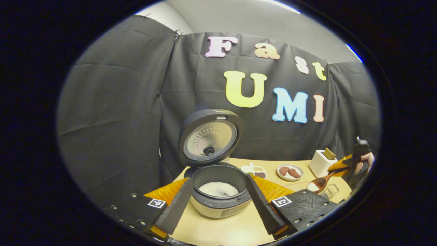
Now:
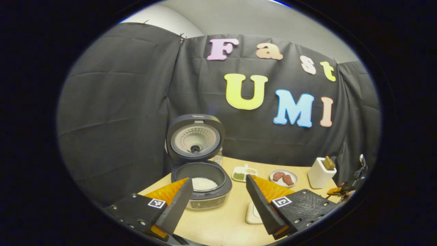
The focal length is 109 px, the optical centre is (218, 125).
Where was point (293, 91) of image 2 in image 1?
[289, 89]
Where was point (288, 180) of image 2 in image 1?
[294, 173]
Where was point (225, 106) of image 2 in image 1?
[224, 104]
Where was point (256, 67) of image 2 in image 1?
[254, 66]
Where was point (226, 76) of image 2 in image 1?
[225, 74]
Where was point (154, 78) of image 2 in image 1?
[147, 73]
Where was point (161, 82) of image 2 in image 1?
[154, 79]
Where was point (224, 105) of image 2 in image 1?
[223, 103]
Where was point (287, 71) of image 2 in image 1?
[283, 70]
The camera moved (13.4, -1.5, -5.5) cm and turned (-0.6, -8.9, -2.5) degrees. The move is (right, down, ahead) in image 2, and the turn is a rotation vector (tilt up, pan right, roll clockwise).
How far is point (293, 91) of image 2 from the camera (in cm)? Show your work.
In image 1: (289, 89)
Lens distortion: too large to triangulate
Depth ≈ 70.8 cm
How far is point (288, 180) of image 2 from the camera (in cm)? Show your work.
In image 1: (294, 173)
Lens distortion: too large to triangulate
Depth ≈ 53.6 cm
